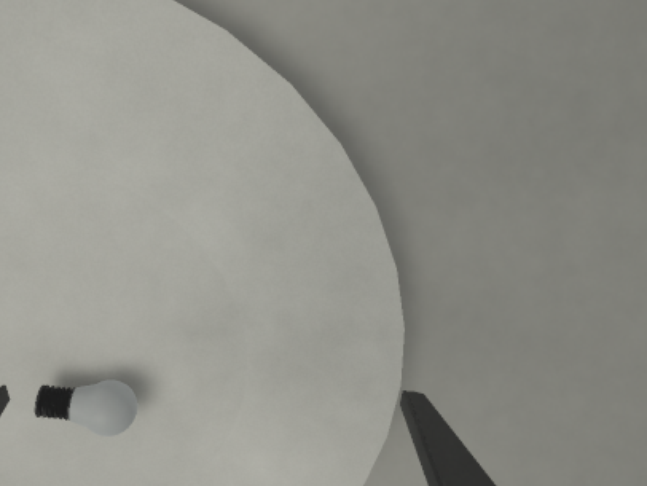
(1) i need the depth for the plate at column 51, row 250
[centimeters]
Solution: Close to 16.1 cm.
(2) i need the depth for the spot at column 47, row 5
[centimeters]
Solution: Close to 13.3 cm.
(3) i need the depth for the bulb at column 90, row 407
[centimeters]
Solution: Close to 16.2 cm.
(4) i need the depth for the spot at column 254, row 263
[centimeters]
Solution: Close to 17.2 cm.
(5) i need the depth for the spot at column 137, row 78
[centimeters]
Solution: Close to 14.5 cm.
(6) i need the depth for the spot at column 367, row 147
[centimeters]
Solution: Close to 17.6 cm.
